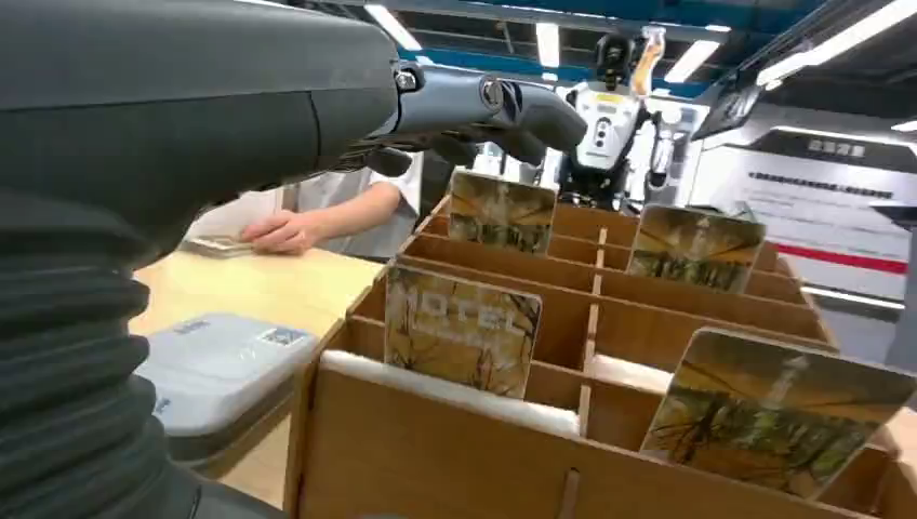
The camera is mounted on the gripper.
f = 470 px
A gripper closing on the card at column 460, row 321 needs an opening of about 4.6 centimeters.
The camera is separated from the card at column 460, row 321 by 13.6 centimeters.
